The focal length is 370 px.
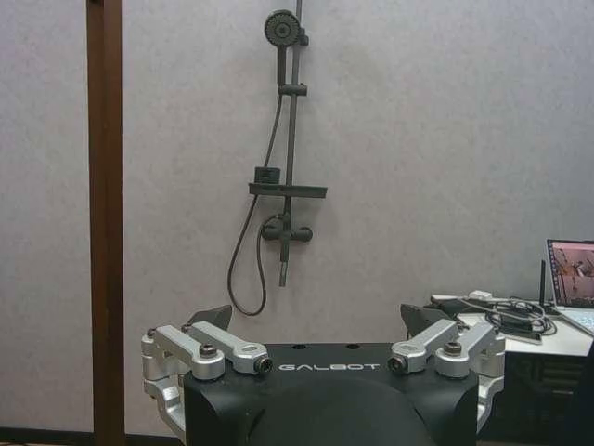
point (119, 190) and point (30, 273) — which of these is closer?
point (119, 190)

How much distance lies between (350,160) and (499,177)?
1.864 feet

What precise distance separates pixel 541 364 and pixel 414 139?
82.8cm

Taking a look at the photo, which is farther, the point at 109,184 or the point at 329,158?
the point at 329,158

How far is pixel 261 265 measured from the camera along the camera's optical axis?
4.549 ft

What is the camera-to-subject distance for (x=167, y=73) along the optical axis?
1.36m

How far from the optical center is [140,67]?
1.36m

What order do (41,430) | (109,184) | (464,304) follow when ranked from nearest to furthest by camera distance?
(109,184) < (464,304) < (41,430)

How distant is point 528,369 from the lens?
99.3 centimetres

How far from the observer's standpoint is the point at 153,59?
4.436 ft

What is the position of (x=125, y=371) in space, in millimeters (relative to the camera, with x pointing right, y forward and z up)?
(-699, 1474, -579)

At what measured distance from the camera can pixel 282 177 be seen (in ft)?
4.53

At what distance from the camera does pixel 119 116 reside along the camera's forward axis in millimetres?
611

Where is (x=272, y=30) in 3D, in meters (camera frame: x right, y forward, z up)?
(-0.081, 1.139, 0.620)

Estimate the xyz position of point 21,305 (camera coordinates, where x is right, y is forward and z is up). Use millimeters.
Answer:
(-1110, 1458, -309)

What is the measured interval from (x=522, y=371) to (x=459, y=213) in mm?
592

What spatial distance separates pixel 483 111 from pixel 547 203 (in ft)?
1.41

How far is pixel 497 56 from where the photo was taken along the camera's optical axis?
1.33 metres

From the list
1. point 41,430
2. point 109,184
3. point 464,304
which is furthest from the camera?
point 41,430

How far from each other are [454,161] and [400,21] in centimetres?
54.6

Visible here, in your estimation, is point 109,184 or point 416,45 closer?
point 109,184

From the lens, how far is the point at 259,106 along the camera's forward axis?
4.467 feet

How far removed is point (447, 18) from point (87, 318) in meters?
1.75
